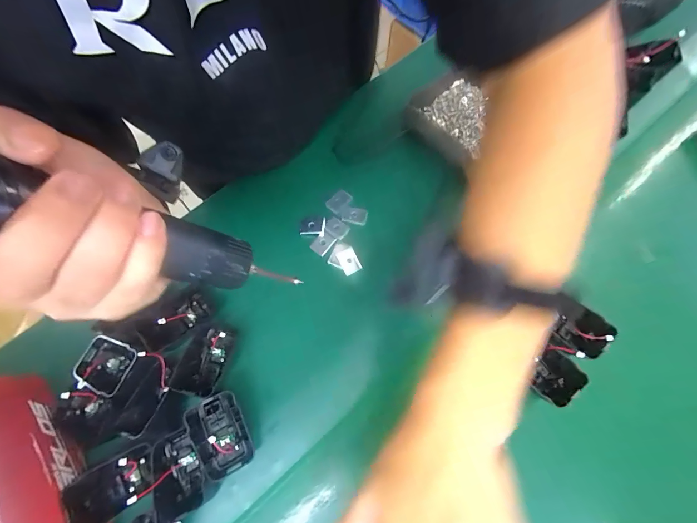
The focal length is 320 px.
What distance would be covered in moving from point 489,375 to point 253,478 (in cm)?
24.7

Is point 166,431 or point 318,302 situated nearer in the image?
point 166,431

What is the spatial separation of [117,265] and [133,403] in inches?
8.99

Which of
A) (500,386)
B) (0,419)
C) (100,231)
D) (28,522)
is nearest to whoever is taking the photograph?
(100,231)

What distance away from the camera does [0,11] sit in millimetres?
173

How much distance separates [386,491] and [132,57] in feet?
1.066

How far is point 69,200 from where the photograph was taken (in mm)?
132

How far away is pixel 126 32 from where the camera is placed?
19.7cm

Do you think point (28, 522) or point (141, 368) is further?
point (141, 368)

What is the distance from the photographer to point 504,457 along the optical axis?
19.3 centimetres

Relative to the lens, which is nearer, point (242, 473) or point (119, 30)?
point (119, 30)

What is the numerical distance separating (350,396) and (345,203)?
21.8 cm

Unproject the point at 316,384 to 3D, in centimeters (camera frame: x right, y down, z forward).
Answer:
(-3.5, 13.7, 35.0)

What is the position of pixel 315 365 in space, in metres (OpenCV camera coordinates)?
(-0.038, 0.119, 0.358)

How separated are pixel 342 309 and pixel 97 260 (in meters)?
0.264

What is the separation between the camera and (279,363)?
0.351 metres

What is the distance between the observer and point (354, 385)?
350 millimetres

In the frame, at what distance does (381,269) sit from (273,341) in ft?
0.485

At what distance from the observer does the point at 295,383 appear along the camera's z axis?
0.347 m

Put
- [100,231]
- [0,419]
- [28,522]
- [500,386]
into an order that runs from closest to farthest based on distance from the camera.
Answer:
[100,231], [500,386], [28,522], [0,419]

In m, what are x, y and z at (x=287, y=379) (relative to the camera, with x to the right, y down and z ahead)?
(-0.067, 0.130, 0.347)

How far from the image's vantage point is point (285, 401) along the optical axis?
33.7 centimetres

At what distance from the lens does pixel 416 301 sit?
0.348 metres
